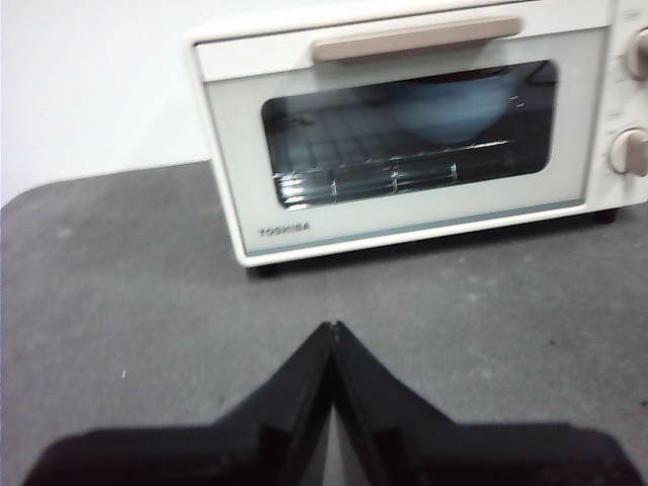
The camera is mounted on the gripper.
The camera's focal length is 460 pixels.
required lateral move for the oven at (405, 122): Right.
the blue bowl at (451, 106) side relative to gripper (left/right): Right.
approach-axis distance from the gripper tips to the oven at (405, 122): 25 centimetres.
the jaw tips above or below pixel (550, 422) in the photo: Above.
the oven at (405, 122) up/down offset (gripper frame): 4 centimetres up.
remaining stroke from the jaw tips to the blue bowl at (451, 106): 25 centimetres.
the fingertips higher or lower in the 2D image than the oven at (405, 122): Lower.
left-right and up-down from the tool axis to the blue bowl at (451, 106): 9 centimetres to the right, then 5 centimetres up.
